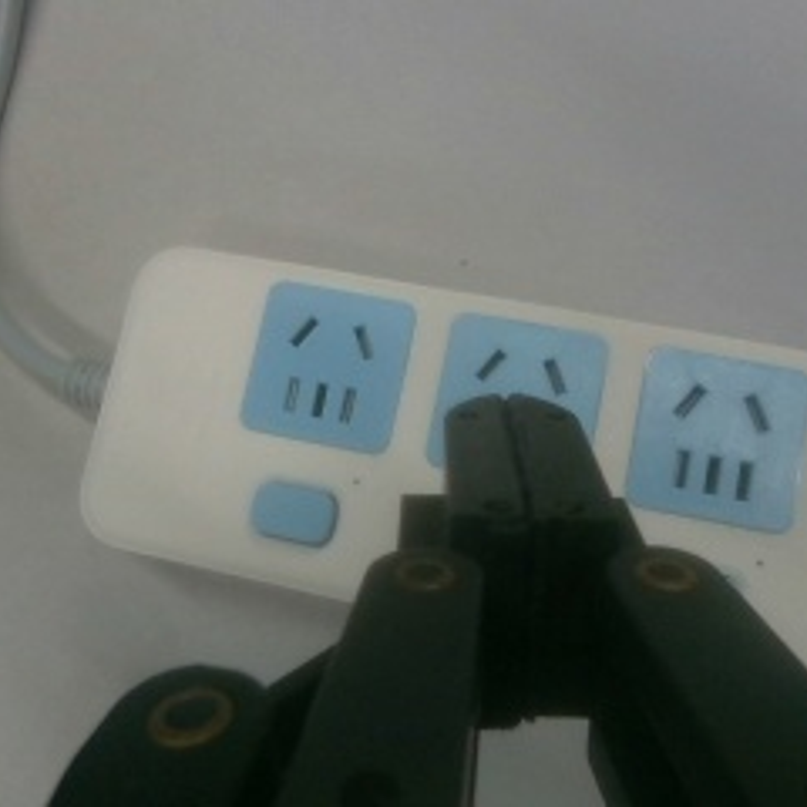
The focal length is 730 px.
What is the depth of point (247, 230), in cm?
19.8
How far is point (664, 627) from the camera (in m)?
0.06
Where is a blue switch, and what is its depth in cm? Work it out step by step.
Location: (294, 509)
Edges: (252, 505), (335, 521)
Apparent span = sqrt((335 - 252)**2 + (521 - 505)**2) = 85 px
Actual span ~ 1.8 cm
Distance = focal length * actual span / apparent span = 730 * 1.8 / 85 = 15.5 cm
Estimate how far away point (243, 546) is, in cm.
15.5
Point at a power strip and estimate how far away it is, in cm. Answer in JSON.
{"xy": [294, 368], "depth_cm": 16.0}
